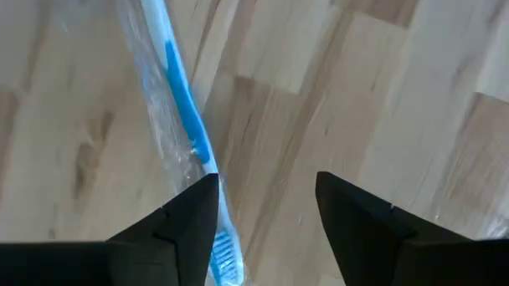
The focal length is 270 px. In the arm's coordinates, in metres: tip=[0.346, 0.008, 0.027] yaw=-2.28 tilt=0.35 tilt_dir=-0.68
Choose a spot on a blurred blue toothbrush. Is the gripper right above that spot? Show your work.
Blurred blue toothbrush: pixel (182, 102)
Spot straight below the gripper: (267, 170)
Error right in the image ≈ -0.043 m
Error up in the image ≈ 0.035 m
Image right, in the arm's axes = (cos(yaw), sin(yaw)) = (cos(-2.28), sin(-2.28)) = (-0.651, -0.759)
Image up, in the arm's axes = (-sin(yaw), cos(yaw)) = (0.759, -0.651)
Move = error right * image right + error up * image up = -0.043 * (-0.651, -0.759) + 0.035 * (0.759, -0.651) = (0.055, 0.010) m
Target = tip + move = (0.346, 0.008) + (0.055, 0.010) = (0.401, 0.018) m
Distance to move = sqrt(0.055^2 + 0.010^2) = 0.056 m
Lined up (within 0.02 m)? 0.056 >= 0.02, so no
